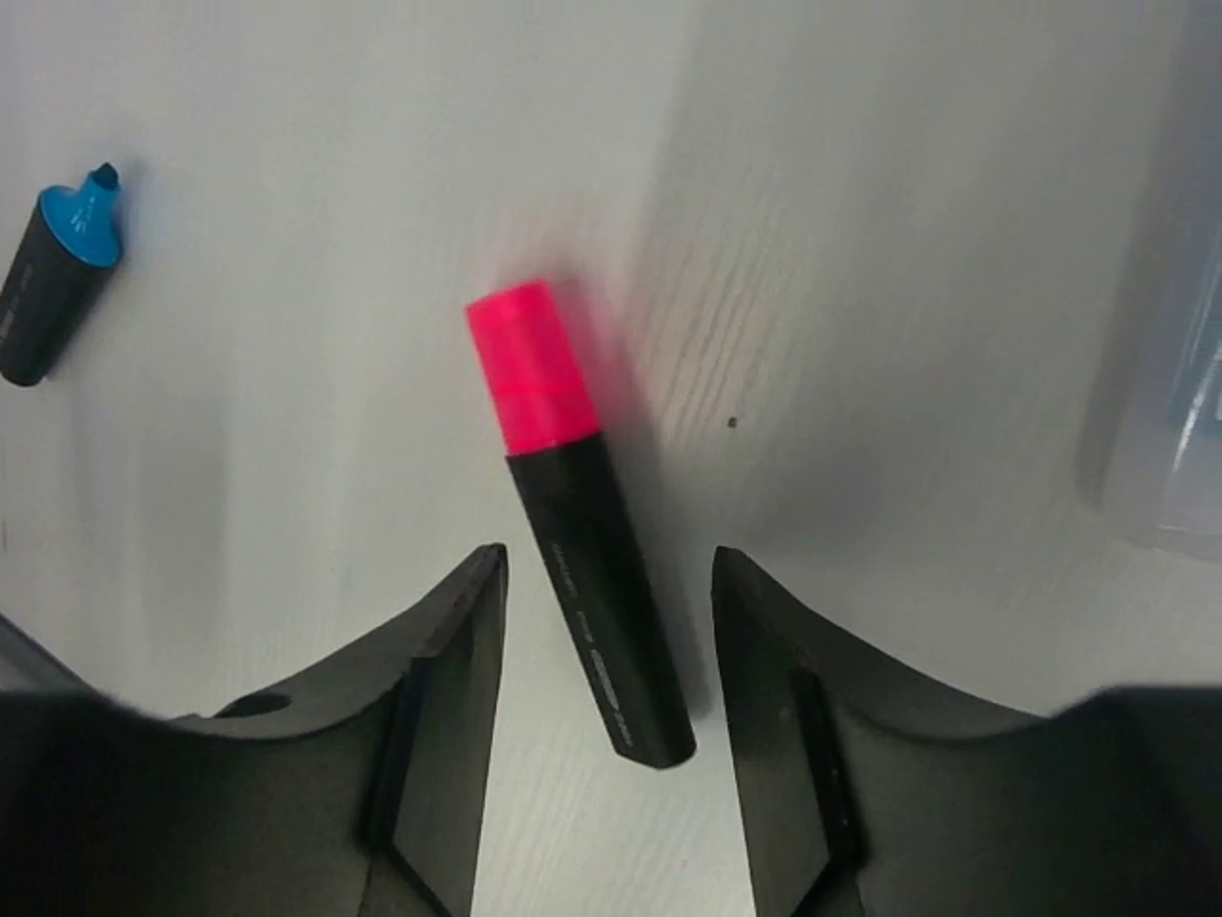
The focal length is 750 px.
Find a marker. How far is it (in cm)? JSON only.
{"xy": [558, 459], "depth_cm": 14.8}
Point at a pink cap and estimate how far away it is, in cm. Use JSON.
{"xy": [545, 409], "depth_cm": 14.8}
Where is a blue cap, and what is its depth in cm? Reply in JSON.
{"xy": [79, 214], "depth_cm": 20.6}
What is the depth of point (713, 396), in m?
0.148
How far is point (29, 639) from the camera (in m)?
0.314
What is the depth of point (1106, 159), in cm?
11.1
